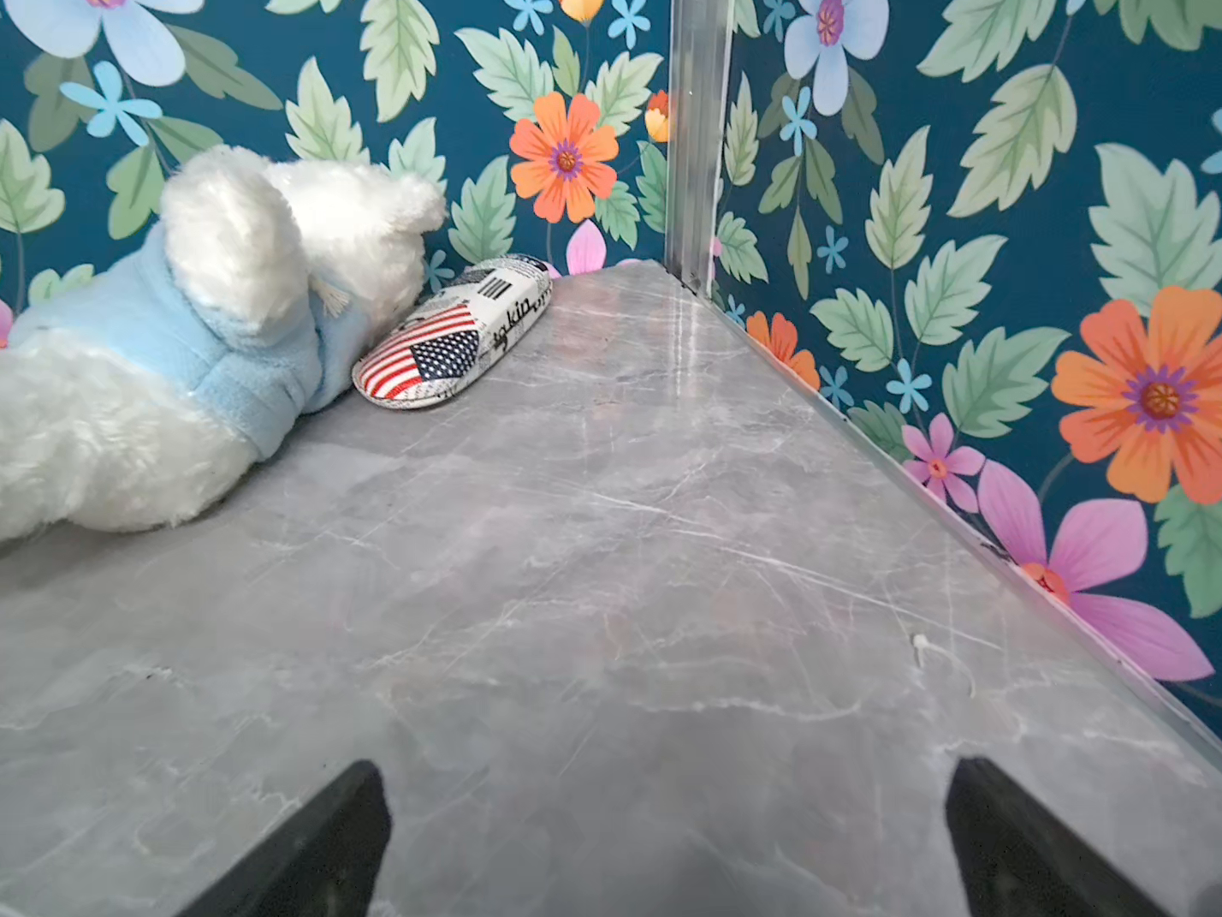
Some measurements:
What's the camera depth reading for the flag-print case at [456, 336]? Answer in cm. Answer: 34
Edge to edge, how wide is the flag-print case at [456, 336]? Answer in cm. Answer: 6
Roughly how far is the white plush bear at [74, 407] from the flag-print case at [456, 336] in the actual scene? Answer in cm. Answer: 17
